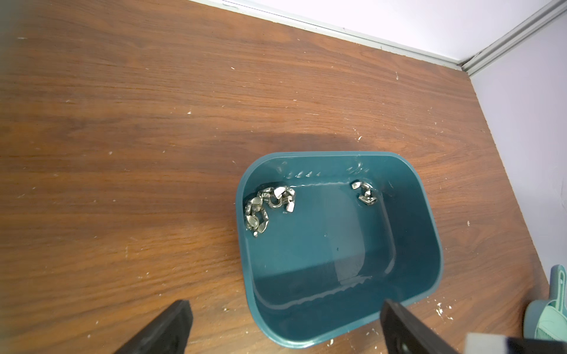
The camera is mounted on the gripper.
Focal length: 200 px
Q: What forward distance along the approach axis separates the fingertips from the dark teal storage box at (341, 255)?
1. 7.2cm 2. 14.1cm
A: 2
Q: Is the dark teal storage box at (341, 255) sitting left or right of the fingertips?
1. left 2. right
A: 2
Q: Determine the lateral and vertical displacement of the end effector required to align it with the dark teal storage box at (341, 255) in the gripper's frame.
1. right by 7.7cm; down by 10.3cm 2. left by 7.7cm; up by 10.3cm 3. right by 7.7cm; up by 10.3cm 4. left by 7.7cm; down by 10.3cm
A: 1
